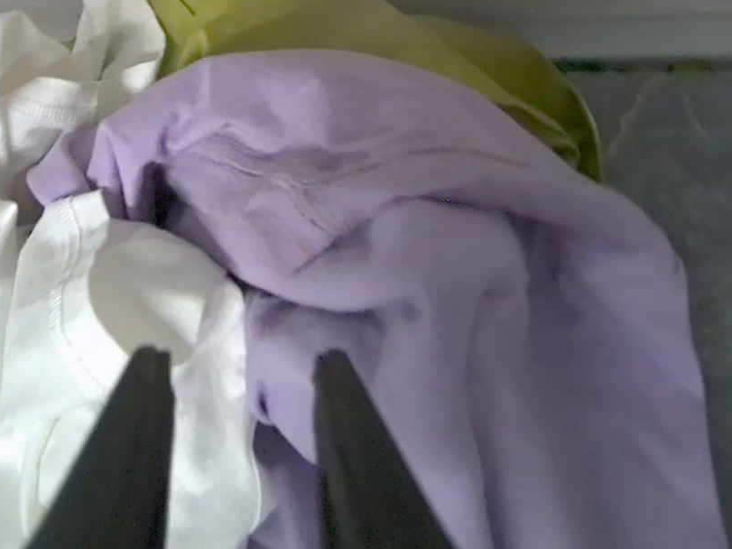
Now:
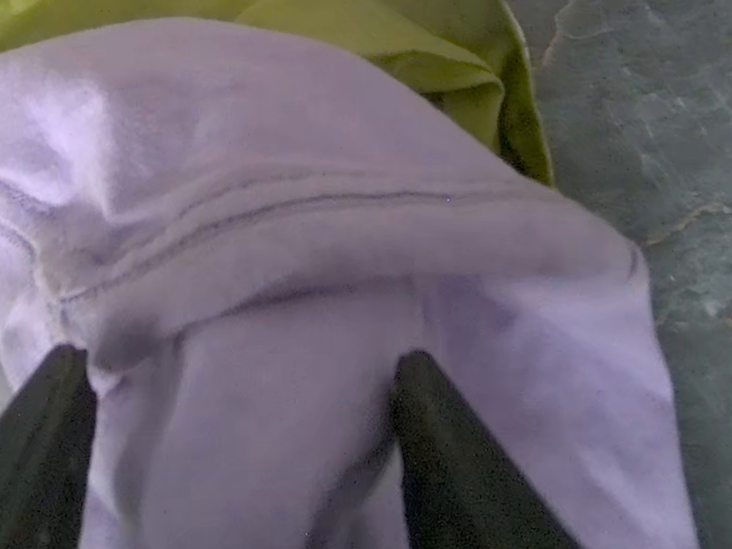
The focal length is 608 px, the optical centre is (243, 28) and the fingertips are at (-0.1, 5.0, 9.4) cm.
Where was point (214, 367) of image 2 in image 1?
[411, 221]
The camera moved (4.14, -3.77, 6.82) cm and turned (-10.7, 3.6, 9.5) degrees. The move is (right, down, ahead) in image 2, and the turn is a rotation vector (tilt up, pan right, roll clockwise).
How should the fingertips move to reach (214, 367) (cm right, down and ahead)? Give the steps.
Same point in image 1: (411, 221)
Lens distortion: small
Corrected for the turn = (411, 221) rotated by (10.7, -3.6, -9.5) degrees = (384, 75)
Parallax in y = 75 − 367 = -292 px
Pixels from centre = 75 − 28 = 47 px
Depth = (focal length × move down − pixels from centre × move ahead) ÷ parallax = (608 × (-3.77) − 47 × 6.82) ÷ (-292) = (-2292.16 − 320.54) ÷ (-292) = -2612.7 ÷ (-292) = 8.9 cm
Right of the camera ≈ -0.4 cm
Down from the camera ≈ 4.7 cm
Offset = (right, down, depth) − fingertips = (-0.4, 4.7, 8.9) − (-0.1, 5.0, 9.4) = (-0.3, -0.3, -0.5) cm
Between the fingers? yes
